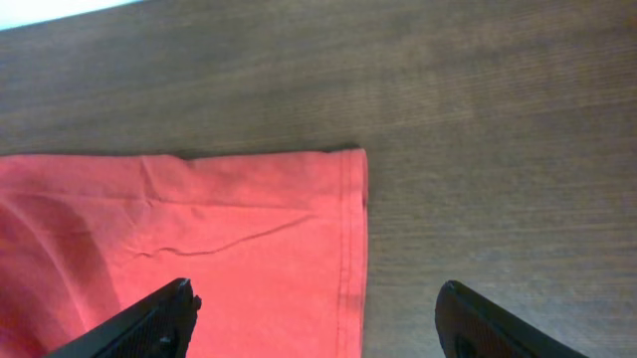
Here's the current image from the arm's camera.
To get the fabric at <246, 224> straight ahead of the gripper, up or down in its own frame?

Down.

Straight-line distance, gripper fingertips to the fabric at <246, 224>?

14.3 cm.

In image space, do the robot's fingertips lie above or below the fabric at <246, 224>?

Below.

